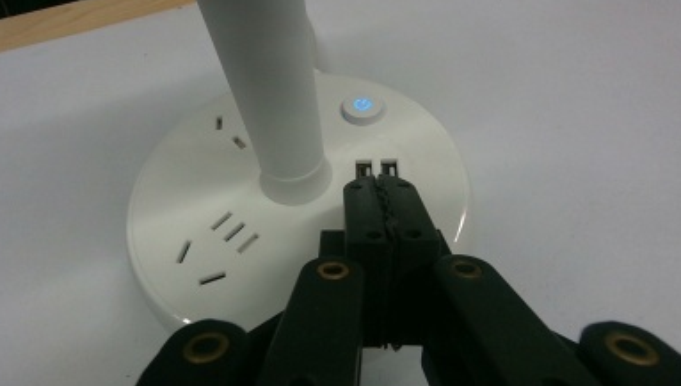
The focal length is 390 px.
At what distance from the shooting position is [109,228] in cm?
15.9

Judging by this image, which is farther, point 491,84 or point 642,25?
point 642,25

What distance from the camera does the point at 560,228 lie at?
0.485ft

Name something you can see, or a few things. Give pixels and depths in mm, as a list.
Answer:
- power button (360, 109): 145 mm

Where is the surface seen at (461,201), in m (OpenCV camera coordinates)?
(0.039, 0.003, 0.123)

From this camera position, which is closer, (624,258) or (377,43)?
(624,258)

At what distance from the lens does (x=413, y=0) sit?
9.85 inches

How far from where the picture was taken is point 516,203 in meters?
0.156

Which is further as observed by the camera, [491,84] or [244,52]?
[491,84]

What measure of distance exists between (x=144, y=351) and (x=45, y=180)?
104mm

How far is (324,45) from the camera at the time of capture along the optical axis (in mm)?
227

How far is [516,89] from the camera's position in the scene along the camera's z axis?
0.195 metres

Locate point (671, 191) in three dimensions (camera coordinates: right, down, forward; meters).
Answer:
(0.134, -0.001, 0.155)

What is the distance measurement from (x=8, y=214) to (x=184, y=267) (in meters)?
0.113

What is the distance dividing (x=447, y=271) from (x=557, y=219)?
10.3cm

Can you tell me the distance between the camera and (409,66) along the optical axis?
0.691ft

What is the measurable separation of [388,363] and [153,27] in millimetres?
247

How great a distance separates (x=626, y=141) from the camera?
0.172 m
